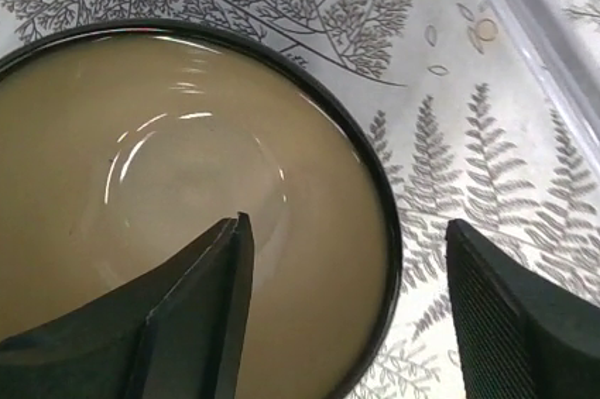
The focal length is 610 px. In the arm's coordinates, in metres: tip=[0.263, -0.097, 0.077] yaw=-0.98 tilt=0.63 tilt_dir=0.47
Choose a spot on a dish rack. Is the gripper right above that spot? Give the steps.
Dish rack: at (579, 86)
Where the gripper would land: (341, 203)
Offset right in the picture ~ 0.090 m
Offset up in the picture ~ 0.024 m
Picture right, in the arm's axes = (cos(yaw), sin(yaw)) = (cos(-0.98), sin(-0.98)) = (0.557, -0.830)
Picture up, in the arm's axes = (-sin(yaw), cos(yaw)) = (0.830, 0.557)
Move = offset right * picture right + offset up * picture up = 0.090 * (0.557, -0.830) + 0.024 * (0.830, 0.557) = (0.070, -0.061) m
New position = tip + move = (0.263, -0.097) + (0.070, -0.061) = (0.333, -0.158) m
Distance to move = sqrt(0.070**2 + (-0.061)**2) = 0.093 m
Lined up (within 0.02 m)? 0.093 >= 0.02, so no
